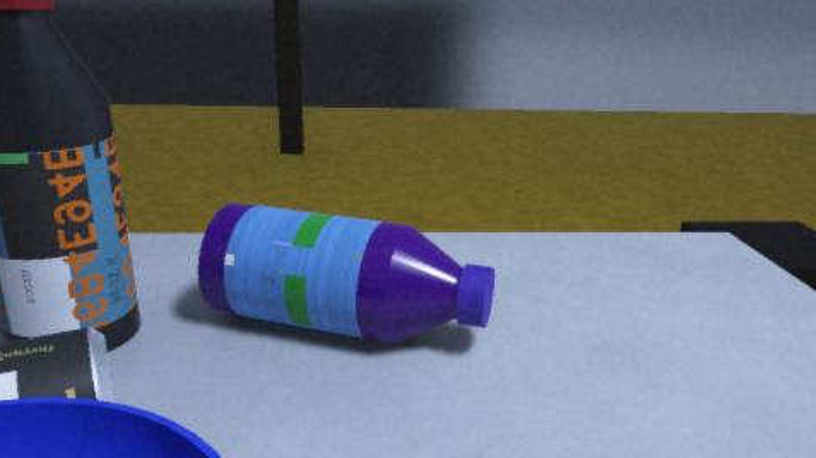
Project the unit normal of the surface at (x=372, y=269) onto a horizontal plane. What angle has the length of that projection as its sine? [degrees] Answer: approx. 54°
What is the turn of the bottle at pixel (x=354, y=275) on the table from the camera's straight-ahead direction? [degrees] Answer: approx. 73°
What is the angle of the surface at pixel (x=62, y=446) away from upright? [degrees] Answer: approx. 16°
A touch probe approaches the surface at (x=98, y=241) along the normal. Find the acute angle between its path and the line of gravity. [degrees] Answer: approx. 90°
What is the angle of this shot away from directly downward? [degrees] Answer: approx. 70°
